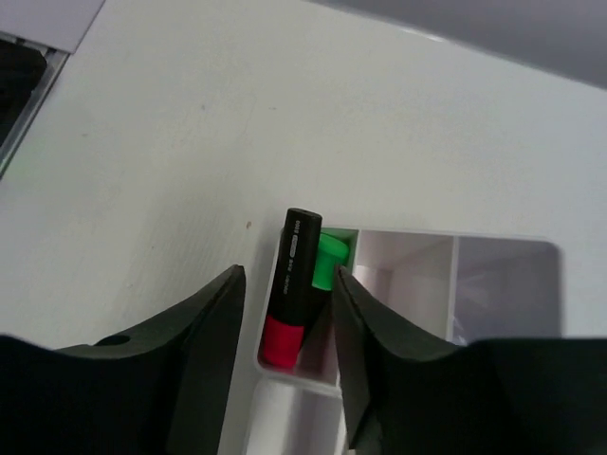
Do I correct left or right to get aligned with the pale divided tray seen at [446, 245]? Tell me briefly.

The pale divided tray seen at [446, 245] lies to the gripper's right.

